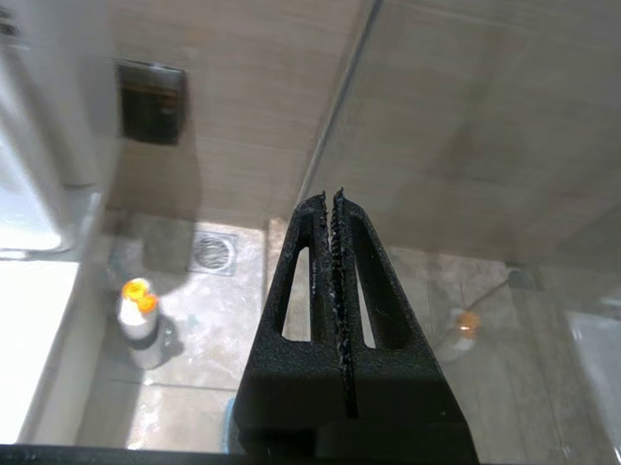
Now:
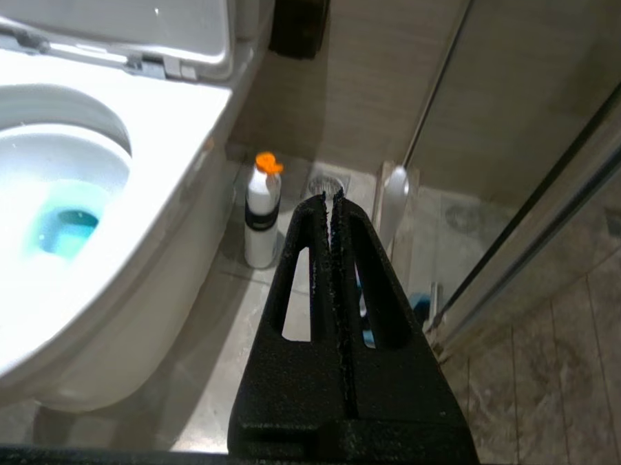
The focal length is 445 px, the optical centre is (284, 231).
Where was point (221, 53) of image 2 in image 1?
[51, 238]
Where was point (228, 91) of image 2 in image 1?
[71, 265]
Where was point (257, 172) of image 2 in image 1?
[127, 302]
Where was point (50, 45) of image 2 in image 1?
out of view
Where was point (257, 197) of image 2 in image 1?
[131, 327]
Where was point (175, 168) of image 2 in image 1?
[14, 404]
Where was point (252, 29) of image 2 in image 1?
[91, 175]
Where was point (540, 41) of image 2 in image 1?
[412, 122]
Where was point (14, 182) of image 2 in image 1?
out of view
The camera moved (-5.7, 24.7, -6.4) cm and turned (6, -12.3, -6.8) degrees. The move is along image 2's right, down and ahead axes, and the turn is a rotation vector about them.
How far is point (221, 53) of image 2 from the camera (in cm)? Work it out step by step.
In image 1: (51, 238)
Lens distortion: small
With the camera's turn undone = (51, 238) rotated by (-6, 12.3, 6.8) degrees = (159, 262)
Parallax in y = 262 − 53 = 209 px
Pixels from centre = 262 − 231 = 31 px
Depth = (focal length × move down − pixels from centre × move ahead) ÷ parallax = (445 × 24.7 − 31 × (-6.4)) ÷ 209 = (10991.5 − (-198.4)) ÷ 209 = 11189.9 ÷ 209 = 53.5 cm
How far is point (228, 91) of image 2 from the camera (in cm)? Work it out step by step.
In image 1: (71, 265)
Lens distortion: small
With the camera's turn undone = (71, 265) rotated by (-6, 12.3, 6.8) degrees = (172, 290)
Parallax in y = 290 − 91 = 199 px
Pixels from centre = 290 − 231 = 59 px
Depth = (focal length × move down − pixels from centre × move ahead) ÷ parallax = (445 × 24.7 − 59 × (-6.4)) ÷ 199 = (10991.5 − (-377.6)) ÷ 199 = 11369.1 ÷ 199 = 57.1 cm
